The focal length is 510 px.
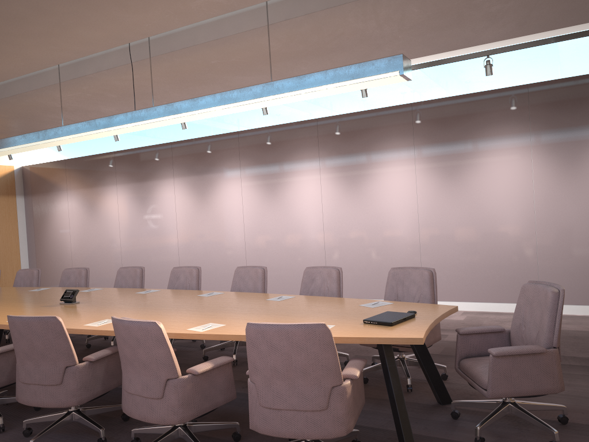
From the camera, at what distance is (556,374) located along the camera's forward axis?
312 centimetres

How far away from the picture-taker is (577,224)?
6.52 metres

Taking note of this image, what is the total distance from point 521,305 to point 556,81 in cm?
423

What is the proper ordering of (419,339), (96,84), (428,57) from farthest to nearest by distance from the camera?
(428,57)
(96,84)
(419,339)

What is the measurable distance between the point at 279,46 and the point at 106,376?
10.5 ft

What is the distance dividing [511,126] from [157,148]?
638 centimetres

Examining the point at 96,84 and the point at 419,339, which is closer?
the point at 419,339

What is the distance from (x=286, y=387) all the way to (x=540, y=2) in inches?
142

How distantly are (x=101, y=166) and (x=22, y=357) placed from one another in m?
7.82

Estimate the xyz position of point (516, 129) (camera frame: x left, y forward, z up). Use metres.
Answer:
(-2.97, 6.81, 1.22)

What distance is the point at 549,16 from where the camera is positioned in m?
4.43

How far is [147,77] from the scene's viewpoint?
554 cm

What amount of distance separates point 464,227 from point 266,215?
3.30 metres

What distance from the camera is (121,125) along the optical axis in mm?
4651

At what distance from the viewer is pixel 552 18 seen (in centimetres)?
449

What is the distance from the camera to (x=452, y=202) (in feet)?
23.8

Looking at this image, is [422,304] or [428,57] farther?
[428,57]

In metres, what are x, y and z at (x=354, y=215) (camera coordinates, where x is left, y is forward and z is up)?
(-0.94, 7.99, 0.09)

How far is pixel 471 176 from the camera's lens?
7115mm

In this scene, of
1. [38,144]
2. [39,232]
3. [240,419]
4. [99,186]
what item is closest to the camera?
[240,419]

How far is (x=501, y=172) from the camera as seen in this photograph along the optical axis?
693 centimetres

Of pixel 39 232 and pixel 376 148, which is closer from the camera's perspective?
pixel 376 148

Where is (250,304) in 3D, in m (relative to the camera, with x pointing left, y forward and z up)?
(0.39, 4.51, -0.74)
